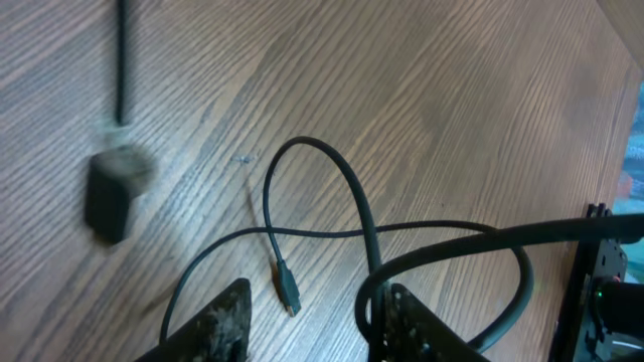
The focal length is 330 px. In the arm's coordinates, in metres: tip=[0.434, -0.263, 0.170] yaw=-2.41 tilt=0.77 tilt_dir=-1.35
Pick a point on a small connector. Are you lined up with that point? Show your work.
Small connector: at (287, 287)
Spot straight below the gripper: (221, 265)
Error right in the image ≈ 0.053 m
Error up in the image ≈ -0.018 m
Image right, in the arm's axes = (cos(yaw), sin(yaw)) = (cos(-2.41), sin(-2.41)) = (-0.744, -0.668)
Image up, in the arm's axes = (-sin(yaw), cos(yaw)) = (0.668, -0.744)
Move = error right × image right + error up × image up = 0.053 × (-0.744, -0.668) + (-0.018) × (0.668, -0.744) = (-0.051, -0.022) m
Goal = tip + move = (0.434, -0.263) + (-0.051, -0.022) = (0.383, -0.285) m
Distance to move = √((-0.051)² + (-0.022)²) = 0.056 m
Lined up (within 0.02 m)? 0.056 ≥ 0.02, so no
